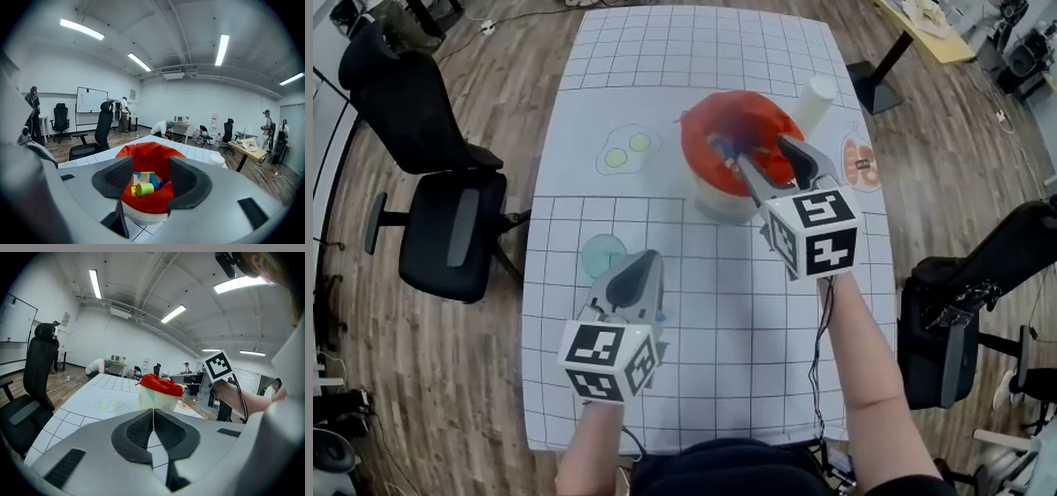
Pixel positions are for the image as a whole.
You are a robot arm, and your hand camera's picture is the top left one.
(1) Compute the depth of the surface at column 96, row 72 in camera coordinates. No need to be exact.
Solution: Roughly 2.2 m.
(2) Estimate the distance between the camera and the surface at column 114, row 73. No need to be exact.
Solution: Roughly 2.9 m.
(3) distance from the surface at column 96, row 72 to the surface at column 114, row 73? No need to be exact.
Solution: Roughly 0.9 m.
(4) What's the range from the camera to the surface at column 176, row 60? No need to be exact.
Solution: Roughly 2.6 m.
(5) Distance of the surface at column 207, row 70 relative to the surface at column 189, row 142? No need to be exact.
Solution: Roughly 3.2 m.
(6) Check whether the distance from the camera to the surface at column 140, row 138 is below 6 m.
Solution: Yes.
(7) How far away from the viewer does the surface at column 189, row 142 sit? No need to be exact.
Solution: Roughly 2.7 m.
